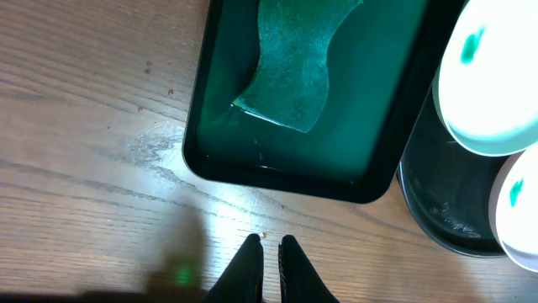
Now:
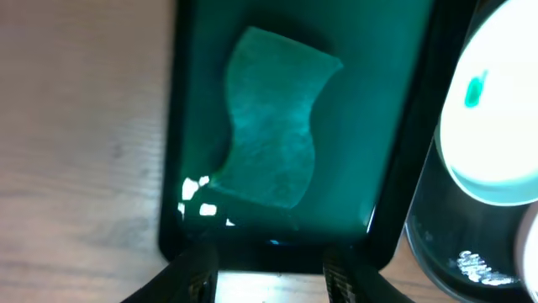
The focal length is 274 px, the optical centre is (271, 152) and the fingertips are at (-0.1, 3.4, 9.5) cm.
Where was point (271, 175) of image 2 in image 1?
[290, 98]
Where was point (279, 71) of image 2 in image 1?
[307, 0]
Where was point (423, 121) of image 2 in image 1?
[424, 68]
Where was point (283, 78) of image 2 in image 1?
[310, 7]
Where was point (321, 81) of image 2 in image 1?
[342, 14]
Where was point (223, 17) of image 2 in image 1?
out of view
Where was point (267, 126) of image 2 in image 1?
[291, 51]
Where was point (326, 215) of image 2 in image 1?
[331, 151]
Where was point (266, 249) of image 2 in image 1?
[275, 174]
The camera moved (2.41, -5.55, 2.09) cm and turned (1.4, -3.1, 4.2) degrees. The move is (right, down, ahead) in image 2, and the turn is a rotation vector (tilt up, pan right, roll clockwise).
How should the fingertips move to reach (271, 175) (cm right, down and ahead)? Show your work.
Same point in image 1: (290, 98)
Lens distortion: small
Without the rotation = (290, 98) rotated by (-1.4, 3.1, -4.2) degrees = (301, 103)
Parallax in y = 103 - 175 = -72 px
Pixels from centre = 103 - 152 = -49 px
Depth = (focal length * move down - pixels from centre * move ahead) / parallax = (274 * (-5.55) - (-49) * 2.09) / (-72) = (-1520.7 - (-102.41)) / (-72) = -1418.29 / (-72) = 19.7 cm
Right of the camera = (x - centre x) * depth / focal length = (271 - 271) * 19.7 / 274 = 0.0 cm
Down from the camera = (y - centre y) * depth / focal length = (175 - 152) * 19.7 / 274 = 1.7 cm
From the fingertips = (right, down, depth) - fingertips = (0.0, 1.7, 19.7) - (-0.1, 3.4, 9.5) = (0.1, -1.7, 10.2) cm
Would closing now pinch that exact spot? no
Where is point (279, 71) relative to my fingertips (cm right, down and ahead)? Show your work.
Same point in image 1: (307, 0)
Lens distortion: small
Without the rotation = (307, 0) rotated by (-1.4, 3.1, -4.2) degrees = (311, 5)
Parallax in y = 5 - 71 = -66 px
Pixels from centre = 5 - 152 = -147 px
Depth = (focal length * move down - pixels from centre * move ahead) / parallax = (274 * (-5.55) - (-147) * 2.09) / (-66) = (-1520.7 - (-307.23)) / (-66) = -1213.47 / (-66) = 18.4 cm
Right of the camera = (x - centre x) * depth / focal length = (279 - 271) * 18.4 / 274 = 0.5 cm
Down from the camera = (y - centre y) * depth / focal length = (71 - 152) * 18.4 / 274 = -5.4 cm
From the fingertips = (right, down, depth) - fingertips = (0.5, -5.4, 18.4) - (-0.1, 3.4, 9.5) = (0.6, -8.8, 8.9) cm
Would closing now pinch that exact spot? no
